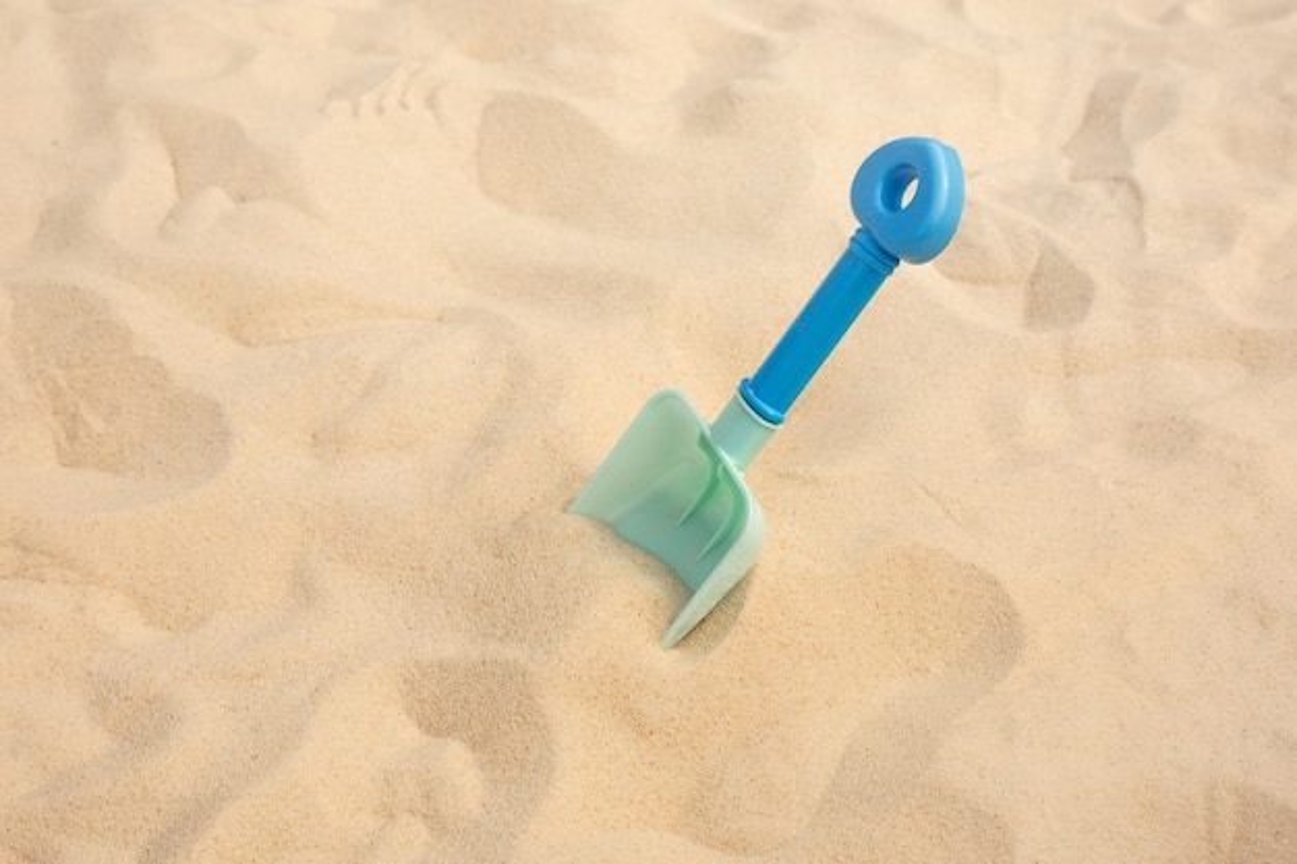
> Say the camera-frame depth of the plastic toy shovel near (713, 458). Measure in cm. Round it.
123
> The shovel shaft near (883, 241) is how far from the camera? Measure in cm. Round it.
114
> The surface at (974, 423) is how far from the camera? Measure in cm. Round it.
135
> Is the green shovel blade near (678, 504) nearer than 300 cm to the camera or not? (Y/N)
Y
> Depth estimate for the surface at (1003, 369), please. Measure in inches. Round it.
55
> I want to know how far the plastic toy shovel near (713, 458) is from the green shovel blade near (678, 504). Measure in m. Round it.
0.04
